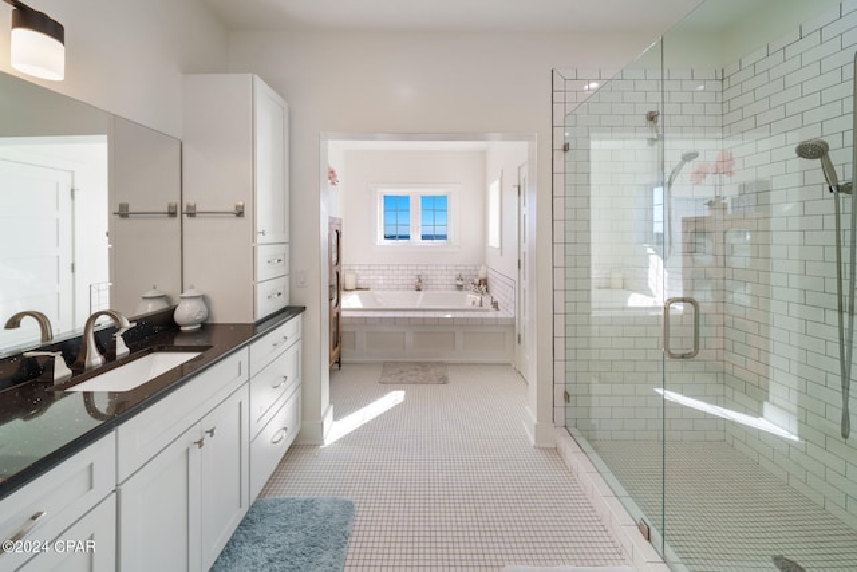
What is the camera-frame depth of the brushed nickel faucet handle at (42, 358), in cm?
156.6
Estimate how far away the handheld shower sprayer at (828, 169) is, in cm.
177.0
